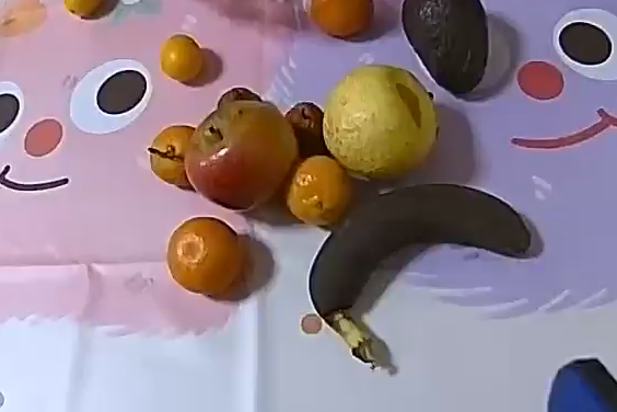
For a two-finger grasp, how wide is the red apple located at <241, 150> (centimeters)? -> 6.2 cm
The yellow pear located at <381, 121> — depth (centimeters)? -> 36.7 cm
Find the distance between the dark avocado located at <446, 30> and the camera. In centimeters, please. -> 41.3 cm
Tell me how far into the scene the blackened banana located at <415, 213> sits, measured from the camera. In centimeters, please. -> 38.0 cm
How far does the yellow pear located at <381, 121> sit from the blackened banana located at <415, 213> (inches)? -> 2.3 in
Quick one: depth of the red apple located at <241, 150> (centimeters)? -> 38.2 cm
